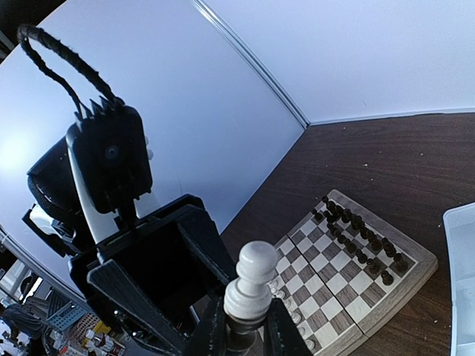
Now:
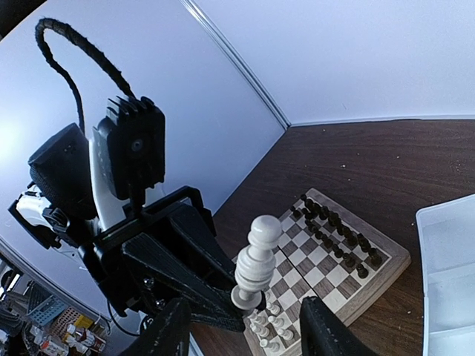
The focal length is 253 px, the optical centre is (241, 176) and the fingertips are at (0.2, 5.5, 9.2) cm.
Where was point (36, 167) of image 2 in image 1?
[33, 178]
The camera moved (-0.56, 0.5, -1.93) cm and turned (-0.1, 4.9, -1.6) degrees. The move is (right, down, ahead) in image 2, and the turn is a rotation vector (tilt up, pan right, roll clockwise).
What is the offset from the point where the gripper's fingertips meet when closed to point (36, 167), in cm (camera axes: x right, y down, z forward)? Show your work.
Same point in image 1: (33, 178)
Lens distortion: significant, but it mostly cancels in the depth
Corrected for the turn = (33, 178) rotated by (0.1, -4.9, 1.6) degrees = (-6, 171)
Parallax in x = -6 - 36 = -42 px
Pixels from centre = -6 - 241 = -247 px
Depth = (focal length · move right - pixels from centre · move ahead) / parallax = (253 · (-0.56) - (-247) · (-1.93)) / (-42) = (-141.68 - 476.71) / (-42) = -618.39 / (-42) = 14.7 cm
Right of the camera ≈ -15.5 cm
Down from the camera ≈ -0.6 cm
Offset = (right, down, depth) - fingertips = (-15.5, -0.6, 14.7) - (0.2, 5.5, 9.2) = (-15.7, -6.1, 5.5) cm
If I closed now, would that point be between the fingertips? no
